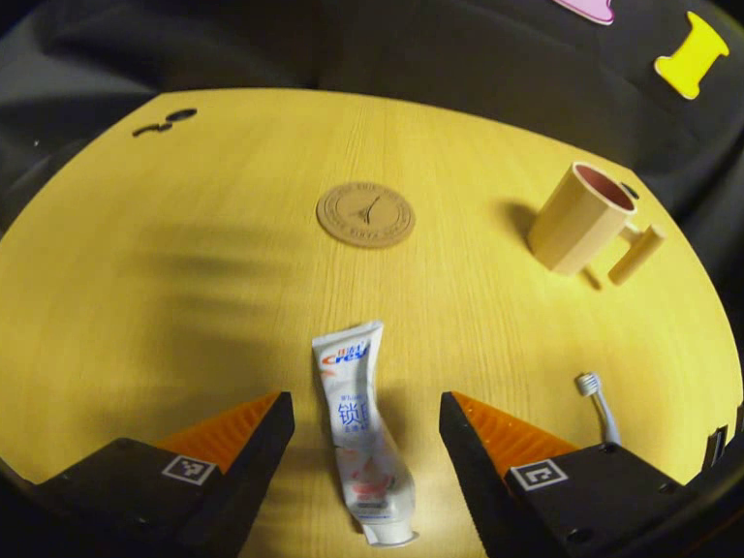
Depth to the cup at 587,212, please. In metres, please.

Around 0.226m

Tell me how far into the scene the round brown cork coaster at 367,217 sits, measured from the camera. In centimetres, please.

Around 28.5cm

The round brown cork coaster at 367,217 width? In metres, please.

Around 0.093m

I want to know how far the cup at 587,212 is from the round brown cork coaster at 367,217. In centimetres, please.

Around 20.4cm

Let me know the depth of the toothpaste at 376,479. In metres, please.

Around 0.138m

